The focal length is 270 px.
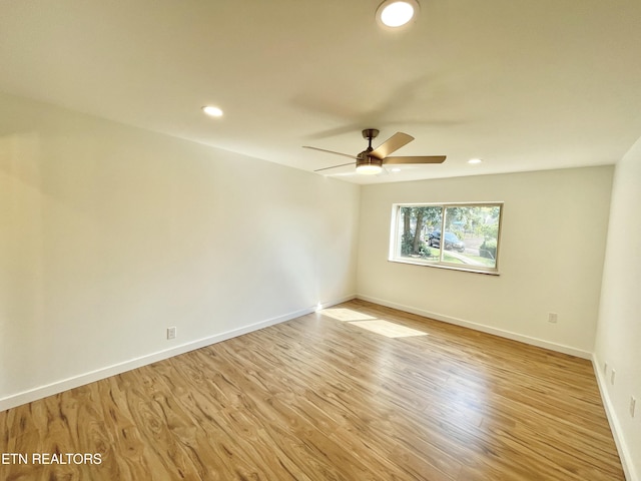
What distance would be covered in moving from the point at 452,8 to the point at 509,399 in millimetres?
2882

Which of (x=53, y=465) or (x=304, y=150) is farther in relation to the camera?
(x=304, y=150)

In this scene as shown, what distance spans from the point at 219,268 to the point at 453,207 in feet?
11.7

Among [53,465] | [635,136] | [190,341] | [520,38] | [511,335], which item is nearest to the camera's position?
[520,38]

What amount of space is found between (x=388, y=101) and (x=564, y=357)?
3651 millimetres

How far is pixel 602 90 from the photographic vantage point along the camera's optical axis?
1482 millimetres

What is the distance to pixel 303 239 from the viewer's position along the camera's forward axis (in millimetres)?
4141

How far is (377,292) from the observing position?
5035 mm

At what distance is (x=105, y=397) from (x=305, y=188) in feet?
10.5

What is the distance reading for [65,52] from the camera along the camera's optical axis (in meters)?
1.37

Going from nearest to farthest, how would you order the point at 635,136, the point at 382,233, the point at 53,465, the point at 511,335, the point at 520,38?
the point at 520,38
the point at 53,465
the point at 635,136
the point at 511,335
the point at 382,233

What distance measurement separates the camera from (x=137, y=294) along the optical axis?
257 centimetres

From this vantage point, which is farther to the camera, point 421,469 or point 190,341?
point 190,341

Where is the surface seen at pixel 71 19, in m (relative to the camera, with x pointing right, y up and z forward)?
(-1.06, 0.94, 1.14)

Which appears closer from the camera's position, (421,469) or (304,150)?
(421,469)

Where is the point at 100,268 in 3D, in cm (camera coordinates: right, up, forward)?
(-193, -24, 234)

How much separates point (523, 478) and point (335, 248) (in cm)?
355

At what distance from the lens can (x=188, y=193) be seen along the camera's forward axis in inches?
112

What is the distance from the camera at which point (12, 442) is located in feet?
5.55

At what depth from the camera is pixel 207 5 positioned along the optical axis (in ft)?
3.39

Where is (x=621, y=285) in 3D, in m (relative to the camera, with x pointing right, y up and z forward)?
(2.47, -0.37, 2.18)

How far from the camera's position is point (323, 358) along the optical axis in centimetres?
294

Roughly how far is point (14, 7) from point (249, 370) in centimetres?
279
